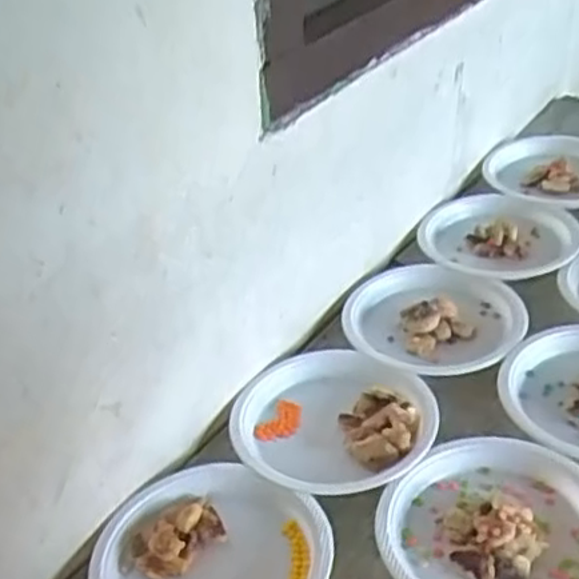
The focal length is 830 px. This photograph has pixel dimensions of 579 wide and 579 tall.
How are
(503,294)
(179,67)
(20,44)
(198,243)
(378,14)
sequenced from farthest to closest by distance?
(503,294) → (378,14) → (198,243) → (179,67) → (20,44)

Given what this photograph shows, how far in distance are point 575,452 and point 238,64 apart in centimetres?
46.4

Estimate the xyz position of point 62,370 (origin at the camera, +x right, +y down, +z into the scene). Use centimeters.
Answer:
(-17.6, 6.3, 64.9)

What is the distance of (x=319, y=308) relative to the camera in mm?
954

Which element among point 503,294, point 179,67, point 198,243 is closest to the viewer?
point 179,67

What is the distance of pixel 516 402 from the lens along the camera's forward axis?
2.773ft

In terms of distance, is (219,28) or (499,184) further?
(499,184)

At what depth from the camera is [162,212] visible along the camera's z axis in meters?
0.685

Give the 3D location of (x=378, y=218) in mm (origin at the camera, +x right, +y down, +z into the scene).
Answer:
(109, -87, 1026)

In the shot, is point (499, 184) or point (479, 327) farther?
point (499, 184)

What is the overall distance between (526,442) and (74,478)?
41.5 cm

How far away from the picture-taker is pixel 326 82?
836mm

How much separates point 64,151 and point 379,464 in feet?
1.349

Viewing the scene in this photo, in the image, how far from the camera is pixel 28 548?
26.76 inches

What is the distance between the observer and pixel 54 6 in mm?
550

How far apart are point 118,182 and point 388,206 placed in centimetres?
48.4

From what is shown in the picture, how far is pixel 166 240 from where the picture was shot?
702mm

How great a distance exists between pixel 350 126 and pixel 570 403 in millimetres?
371

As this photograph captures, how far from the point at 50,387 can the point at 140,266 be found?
0.122m

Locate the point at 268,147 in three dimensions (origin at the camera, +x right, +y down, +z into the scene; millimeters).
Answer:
(-19, -131, 787)

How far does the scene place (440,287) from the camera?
3.315 ft

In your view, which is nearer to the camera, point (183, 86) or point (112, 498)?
point (183, 86)

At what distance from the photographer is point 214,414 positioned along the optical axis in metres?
0.858
